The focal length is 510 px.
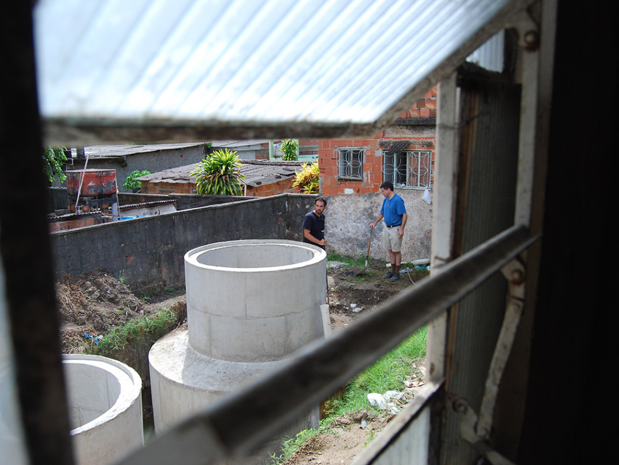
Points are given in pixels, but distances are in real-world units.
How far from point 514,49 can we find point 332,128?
944mm

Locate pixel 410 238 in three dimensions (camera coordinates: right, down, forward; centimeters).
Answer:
(205, 12, 1039)

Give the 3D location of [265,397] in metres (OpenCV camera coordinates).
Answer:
(-0.07, 0.28, 0.86)

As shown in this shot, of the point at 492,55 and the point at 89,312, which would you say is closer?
the point at 492,55

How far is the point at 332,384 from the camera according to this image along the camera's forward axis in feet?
3.12

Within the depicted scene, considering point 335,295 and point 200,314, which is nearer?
point 200,314

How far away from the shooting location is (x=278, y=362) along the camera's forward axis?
6692mm

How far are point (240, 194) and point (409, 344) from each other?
33.9 ft

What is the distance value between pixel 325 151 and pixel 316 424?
664 cm

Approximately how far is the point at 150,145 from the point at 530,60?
24.2 metres

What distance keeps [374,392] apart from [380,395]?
241 millimetres

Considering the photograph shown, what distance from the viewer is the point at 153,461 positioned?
0.72 metres

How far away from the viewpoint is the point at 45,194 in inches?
26.9

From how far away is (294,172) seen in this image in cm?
1832

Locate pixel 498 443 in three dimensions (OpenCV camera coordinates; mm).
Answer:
(802, 895, 2178)

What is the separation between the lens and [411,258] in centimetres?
1047

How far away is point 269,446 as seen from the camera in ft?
19.6

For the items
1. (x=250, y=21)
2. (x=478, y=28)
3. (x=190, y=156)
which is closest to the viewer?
(x=250, y=21)

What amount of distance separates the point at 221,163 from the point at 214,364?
9.81 metres

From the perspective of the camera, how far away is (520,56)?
219 centimetres

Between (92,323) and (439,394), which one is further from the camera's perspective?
(92,323)

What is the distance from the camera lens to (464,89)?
6.14ft

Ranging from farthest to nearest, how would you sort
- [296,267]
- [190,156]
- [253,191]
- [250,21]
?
[190,156] → [253,191] → [296,267] → [250,21]
